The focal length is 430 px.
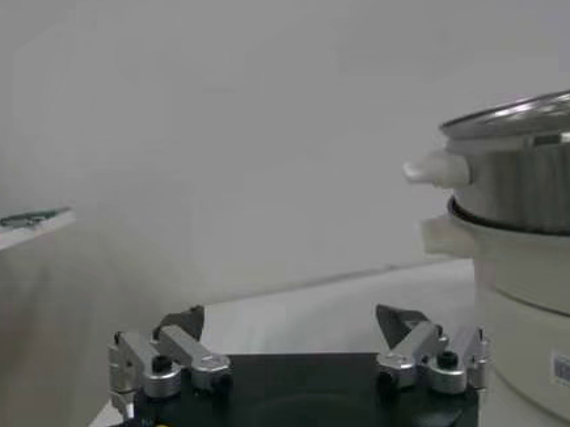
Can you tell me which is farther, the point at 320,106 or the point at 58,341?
the point at 58,341

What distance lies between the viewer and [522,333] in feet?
1.04

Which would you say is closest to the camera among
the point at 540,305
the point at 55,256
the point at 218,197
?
the point at 540,305

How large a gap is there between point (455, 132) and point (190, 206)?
1.563 feet

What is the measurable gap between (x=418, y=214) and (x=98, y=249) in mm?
544

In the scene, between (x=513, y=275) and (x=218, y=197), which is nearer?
(x=513, y=275)

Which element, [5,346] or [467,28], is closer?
[467,28]

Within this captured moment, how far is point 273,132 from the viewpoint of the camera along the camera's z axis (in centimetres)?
67.5

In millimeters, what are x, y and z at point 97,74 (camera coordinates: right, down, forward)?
(-306, -227, 689)

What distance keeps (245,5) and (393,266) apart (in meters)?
0.46

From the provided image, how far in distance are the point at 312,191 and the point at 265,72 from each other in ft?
0.65

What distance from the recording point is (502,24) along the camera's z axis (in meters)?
0.61

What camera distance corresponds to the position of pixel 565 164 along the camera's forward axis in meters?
0.26

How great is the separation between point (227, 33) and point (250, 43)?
4.0 centimetres

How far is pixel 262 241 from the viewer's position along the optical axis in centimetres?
71.2

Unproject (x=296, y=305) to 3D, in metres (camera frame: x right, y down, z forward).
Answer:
(0.017, 0.136, 0.641)

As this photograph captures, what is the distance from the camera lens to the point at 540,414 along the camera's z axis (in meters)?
0.33

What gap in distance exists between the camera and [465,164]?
1.076ft

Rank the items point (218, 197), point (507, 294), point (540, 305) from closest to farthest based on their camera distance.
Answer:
1. point (540, 305)
2. point (507, 294)
3. point (218, 197)

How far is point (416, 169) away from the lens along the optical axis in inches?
13.67

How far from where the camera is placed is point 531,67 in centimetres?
61.3

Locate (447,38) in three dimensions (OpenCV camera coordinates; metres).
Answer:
(0.229, -0.247, 0.619)

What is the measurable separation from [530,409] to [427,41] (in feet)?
1.60
